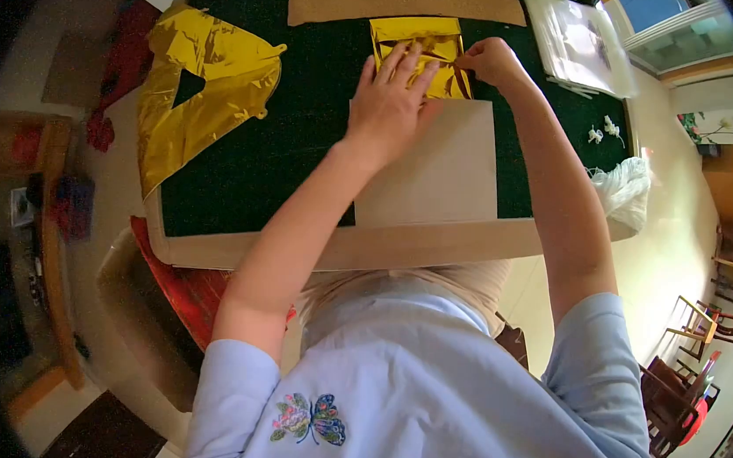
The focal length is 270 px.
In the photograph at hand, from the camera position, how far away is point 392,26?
290mm

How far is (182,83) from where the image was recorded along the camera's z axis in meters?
0.312

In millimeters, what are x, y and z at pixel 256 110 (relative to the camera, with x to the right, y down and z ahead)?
(-151, -162, 322)

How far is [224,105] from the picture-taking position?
1.050 ft

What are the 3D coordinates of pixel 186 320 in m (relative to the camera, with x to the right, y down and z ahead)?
(-0.312, 0.154, 0.369)

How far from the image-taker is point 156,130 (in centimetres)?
31.9

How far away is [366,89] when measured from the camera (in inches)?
10.55

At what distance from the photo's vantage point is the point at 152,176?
1.080ft

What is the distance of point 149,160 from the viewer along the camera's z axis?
326mm

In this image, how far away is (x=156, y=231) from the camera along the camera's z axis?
0.340m

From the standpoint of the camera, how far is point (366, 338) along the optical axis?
0.288 meters
